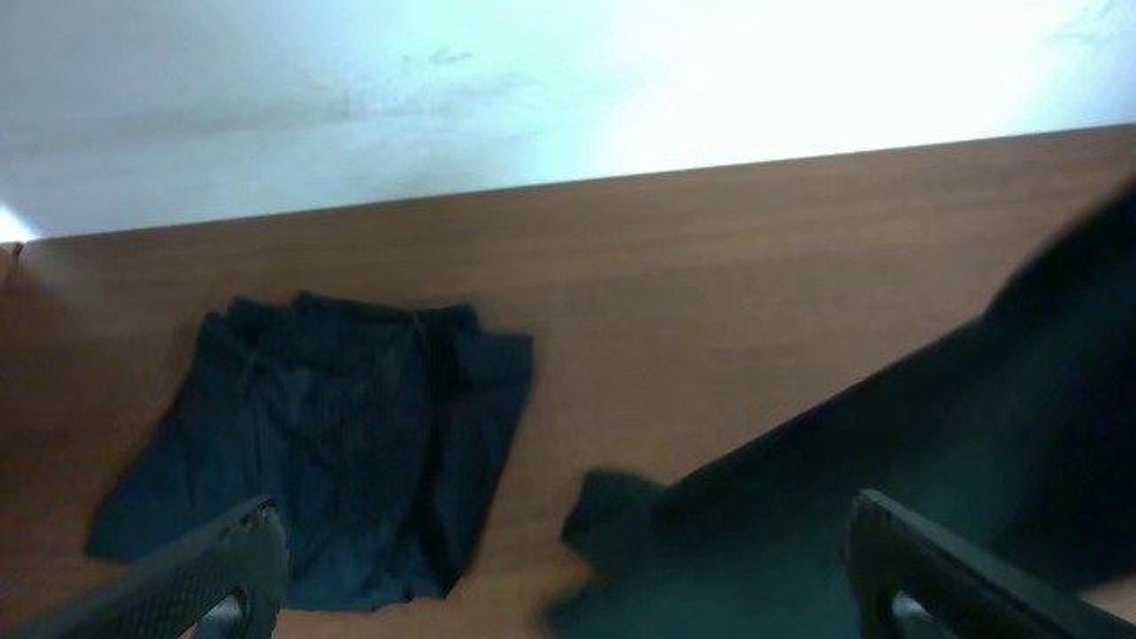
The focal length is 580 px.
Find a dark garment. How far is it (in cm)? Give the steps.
Location: (345, 414)
Edge pixels: (175, 403), (494, 486)
Size in the image = sqrt((494 - 175)**2 + (486 - 403)**2) = 330 px
Actual size ~ 28.4 cm
Depth = focal length * actual size / size in the image = 580 * 28.4 / 330 = 49.9 cm
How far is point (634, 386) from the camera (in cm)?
53.7
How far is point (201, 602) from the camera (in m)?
0.074
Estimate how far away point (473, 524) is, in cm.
45.4
